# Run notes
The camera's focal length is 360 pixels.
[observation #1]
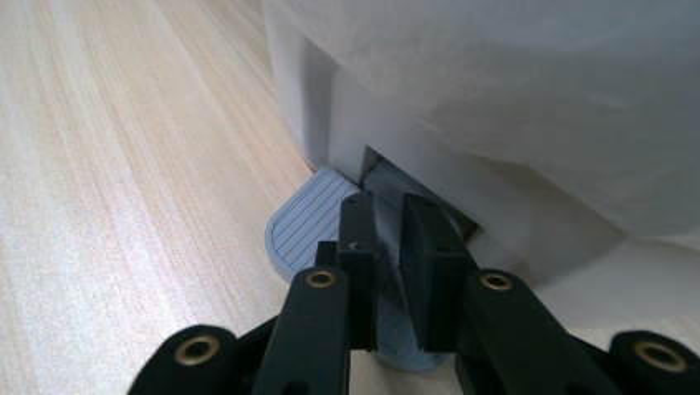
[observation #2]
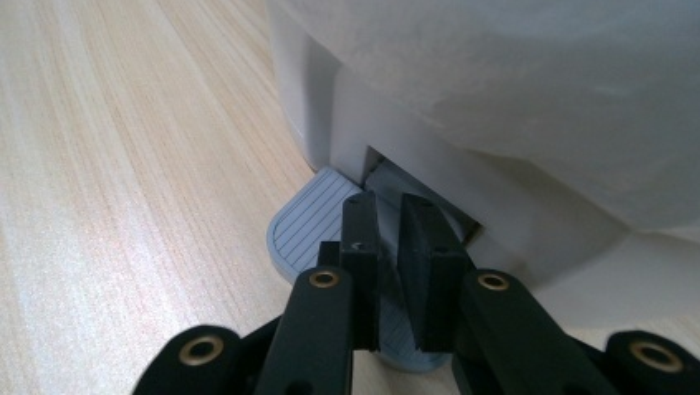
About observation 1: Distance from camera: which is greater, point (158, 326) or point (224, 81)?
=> Out of point (158, 326) and point (224, 81), the one further from the camera is point (224, 81).
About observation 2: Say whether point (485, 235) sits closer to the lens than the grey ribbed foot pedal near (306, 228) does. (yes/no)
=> Yes
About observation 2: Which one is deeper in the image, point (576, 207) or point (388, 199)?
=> Between point (388, 199) and point (576, 207), the one lying at greater depth is point (388, 199).
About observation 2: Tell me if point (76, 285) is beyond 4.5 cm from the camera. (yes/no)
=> Yes
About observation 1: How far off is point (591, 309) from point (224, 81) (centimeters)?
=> The actual distance between point (224, 81) and point (591, 309) is close to 15 cm.
